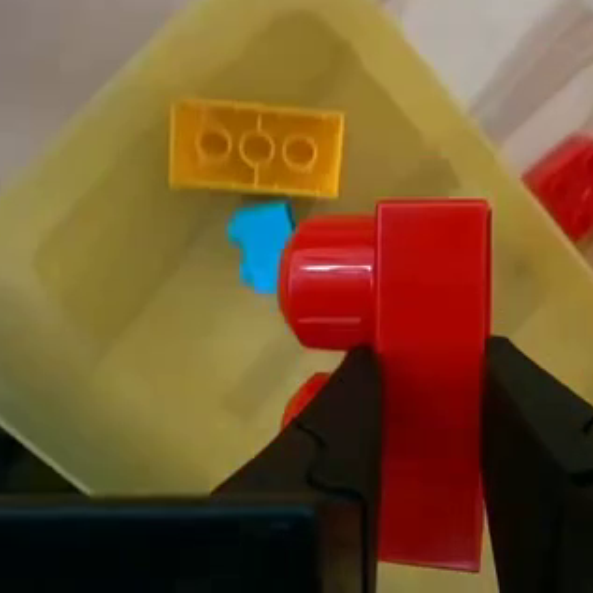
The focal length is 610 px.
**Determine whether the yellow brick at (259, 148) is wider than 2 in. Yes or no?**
No

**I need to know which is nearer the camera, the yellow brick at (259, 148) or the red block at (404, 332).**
red block

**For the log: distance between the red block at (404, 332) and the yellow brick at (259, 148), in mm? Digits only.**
151

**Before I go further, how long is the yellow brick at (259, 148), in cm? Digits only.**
6.6

